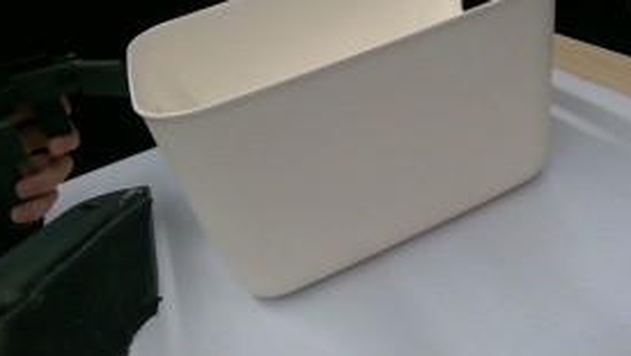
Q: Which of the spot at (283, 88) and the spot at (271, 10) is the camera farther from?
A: The spot at (271, 10), it's more distant.
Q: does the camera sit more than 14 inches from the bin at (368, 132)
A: no
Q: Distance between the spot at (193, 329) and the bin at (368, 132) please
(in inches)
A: Around 6.8 inches, point to point.
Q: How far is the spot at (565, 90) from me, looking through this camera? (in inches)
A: Around 17.4 inches.
